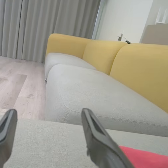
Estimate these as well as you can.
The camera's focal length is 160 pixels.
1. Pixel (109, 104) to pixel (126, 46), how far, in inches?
approx 40.2in
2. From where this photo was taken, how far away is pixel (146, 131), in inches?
Depth: 27.0in.
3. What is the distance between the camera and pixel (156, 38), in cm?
171.4cm or so.
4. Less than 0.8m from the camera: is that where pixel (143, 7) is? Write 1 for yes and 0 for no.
0
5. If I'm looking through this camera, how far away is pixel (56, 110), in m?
Depth: 0.685m.
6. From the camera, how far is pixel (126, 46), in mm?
That's 1617mm.
